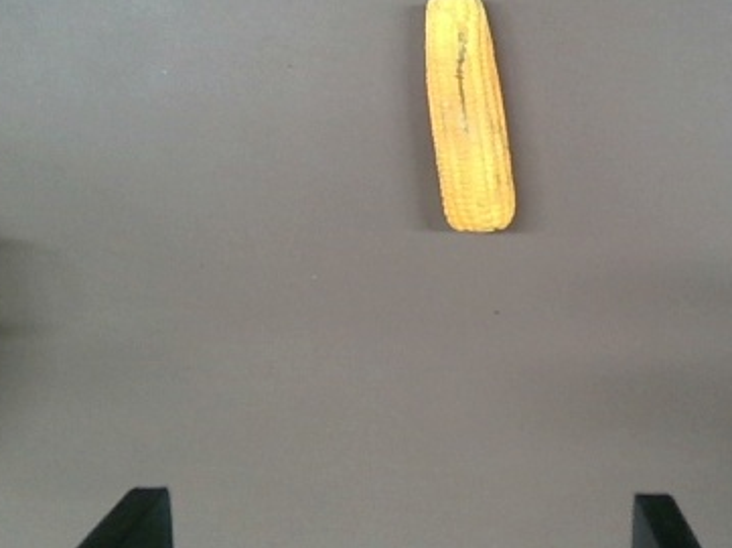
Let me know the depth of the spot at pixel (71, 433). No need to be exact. 25 inches
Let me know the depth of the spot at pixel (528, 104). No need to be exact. 21 inches
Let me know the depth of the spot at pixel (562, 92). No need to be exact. 21 inches
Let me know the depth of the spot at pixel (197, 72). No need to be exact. 22 inches
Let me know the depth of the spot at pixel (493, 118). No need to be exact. 19 inches
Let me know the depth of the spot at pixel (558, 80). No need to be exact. 20 inches
